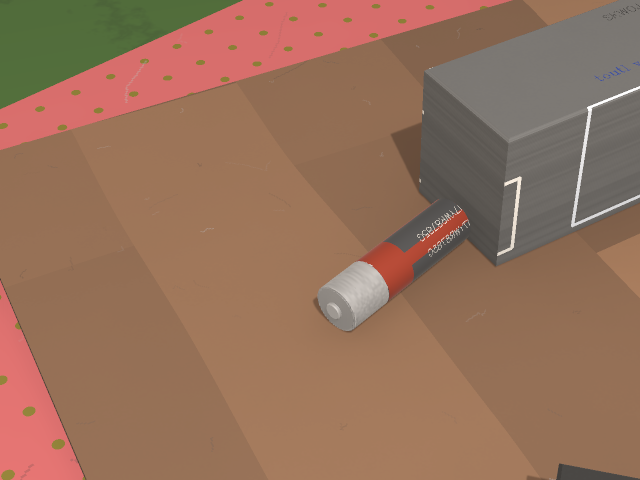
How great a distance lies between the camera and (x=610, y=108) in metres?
0.332

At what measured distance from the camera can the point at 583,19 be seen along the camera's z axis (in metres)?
0.360

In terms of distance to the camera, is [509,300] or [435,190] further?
[435,190]

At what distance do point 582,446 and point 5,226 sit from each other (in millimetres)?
183

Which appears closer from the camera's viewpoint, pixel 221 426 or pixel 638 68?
pixel 221 426

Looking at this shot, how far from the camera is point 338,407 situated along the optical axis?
311mm

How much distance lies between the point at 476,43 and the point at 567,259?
0.116m

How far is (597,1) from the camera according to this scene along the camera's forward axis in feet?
1.494

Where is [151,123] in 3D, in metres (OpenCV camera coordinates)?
(-0.056, -0.039, 0.404)

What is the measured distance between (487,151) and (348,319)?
5.9cm

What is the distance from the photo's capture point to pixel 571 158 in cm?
33.6

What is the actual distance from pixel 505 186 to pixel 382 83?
10.3 cm

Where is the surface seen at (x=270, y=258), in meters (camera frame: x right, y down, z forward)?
(-0.014, 0.005, 0.353)

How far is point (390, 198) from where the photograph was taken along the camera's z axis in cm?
37.2

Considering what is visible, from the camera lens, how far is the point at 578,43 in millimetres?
351

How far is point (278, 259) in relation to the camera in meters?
0.353

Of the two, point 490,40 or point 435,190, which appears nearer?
point 435,190
